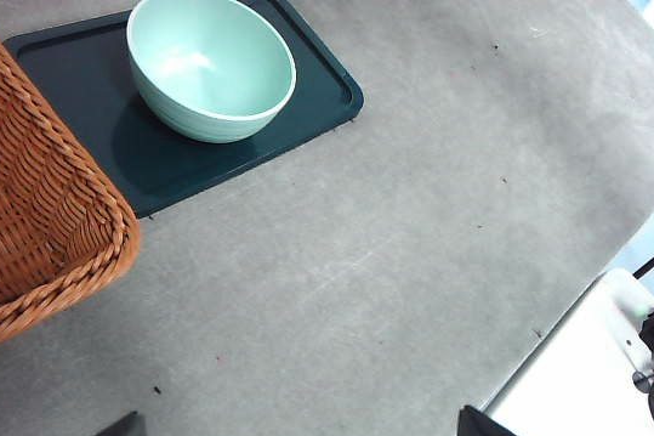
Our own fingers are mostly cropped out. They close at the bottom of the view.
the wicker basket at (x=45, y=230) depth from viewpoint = 13 inches
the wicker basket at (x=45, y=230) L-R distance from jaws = left: 6 inches
